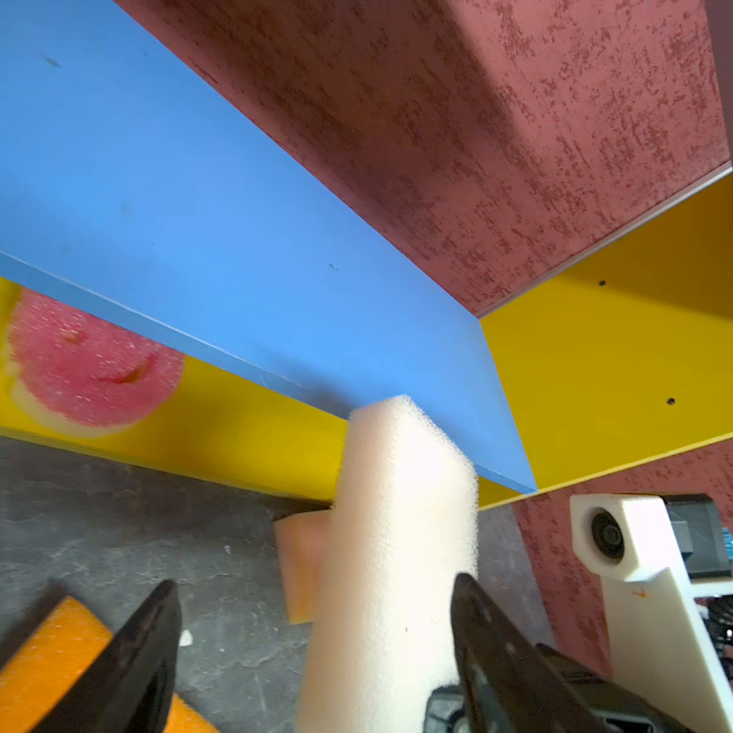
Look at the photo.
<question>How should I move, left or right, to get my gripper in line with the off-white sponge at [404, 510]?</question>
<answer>Relative to the end effector, the off-white sponge at [404, 510] falls on the right.</answer>
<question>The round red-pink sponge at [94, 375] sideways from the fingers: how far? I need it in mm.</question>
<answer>To be in line with the round red-pink sponge at [94, 375], the fingertips should slide 127 millimeters to the left.</answer>
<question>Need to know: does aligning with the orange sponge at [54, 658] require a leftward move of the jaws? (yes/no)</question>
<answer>yes</answer>
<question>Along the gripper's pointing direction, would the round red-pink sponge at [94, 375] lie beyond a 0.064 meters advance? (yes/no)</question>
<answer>yes</answer>
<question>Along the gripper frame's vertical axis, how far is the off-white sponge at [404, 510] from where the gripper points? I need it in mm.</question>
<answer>In the tool frame, the vertical correction needed to align with the off-white sponge at [404, 510] is 26 millimeters down.</answer>
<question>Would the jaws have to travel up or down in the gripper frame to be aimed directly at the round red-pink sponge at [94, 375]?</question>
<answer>In gripper coordinates, the vertical direction toward the round red-pink sponge at [94, 375] is down.</answer>
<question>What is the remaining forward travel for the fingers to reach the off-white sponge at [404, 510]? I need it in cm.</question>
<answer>The remaining forward travel before the fingers are even with the off-white sponge at [404, 510] is 5.2 centimeters.</answer>
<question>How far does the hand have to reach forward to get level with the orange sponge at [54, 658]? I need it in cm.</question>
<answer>Looking down the gripper's axis, the fingertips are behind the orange sponge at [54, 658] by 5.8 centimeters.</answer>
